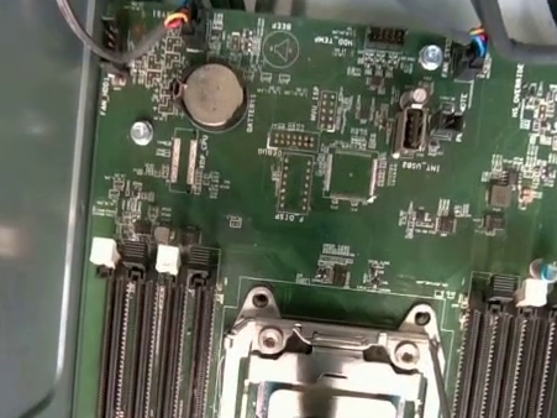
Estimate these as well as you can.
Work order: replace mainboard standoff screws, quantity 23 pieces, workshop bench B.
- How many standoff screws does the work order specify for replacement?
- The work order specifies 23 standoff screws.
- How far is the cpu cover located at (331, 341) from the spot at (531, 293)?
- approx. 65 millimetres
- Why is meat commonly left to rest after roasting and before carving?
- Resting allows the meat to retain more of its juices when it is carved.
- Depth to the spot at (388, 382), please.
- approx. 158 millimetres
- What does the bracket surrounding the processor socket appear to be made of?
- Silver-coloured metal
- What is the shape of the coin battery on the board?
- The coin battery is round and flat, like a disc.
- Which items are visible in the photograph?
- Green circuit board, coin battery, processor socket, memory slots, screws, cables
